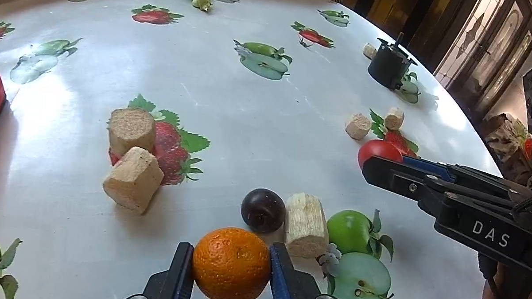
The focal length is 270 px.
Were the dark plum seen at [262, 207] swapped with the red tomato seen at [380, 148], would the dark plum seen at [262, 207] move toward the right side of the frame?
A) no
B) yes

B)

If you scanned the image starting at its right edge, which would you reach last, the red tomato seen at [380, 148] or the dark plum seen at [262, 207]?
A) the red tomato
B) the dark plum

B)

